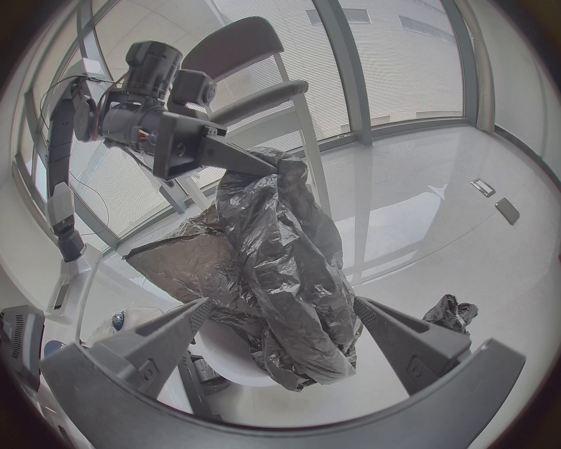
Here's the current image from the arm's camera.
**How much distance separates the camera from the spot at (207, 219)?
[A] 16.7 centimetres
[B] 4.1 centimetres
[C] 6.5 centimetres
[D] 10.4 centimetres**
A

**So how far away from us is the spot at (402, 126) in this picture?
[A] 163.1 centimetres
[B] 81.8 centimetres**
B

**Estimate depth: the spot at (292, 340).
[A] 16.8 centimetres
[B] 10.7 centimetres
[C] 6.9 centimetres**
B

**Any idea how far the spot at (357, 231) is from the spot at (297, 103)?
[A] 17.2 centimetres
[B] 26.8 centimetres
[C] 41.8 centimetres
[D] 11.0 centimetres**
C

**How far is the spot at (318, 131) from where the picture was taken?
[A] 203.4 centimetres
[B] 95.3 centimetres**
B

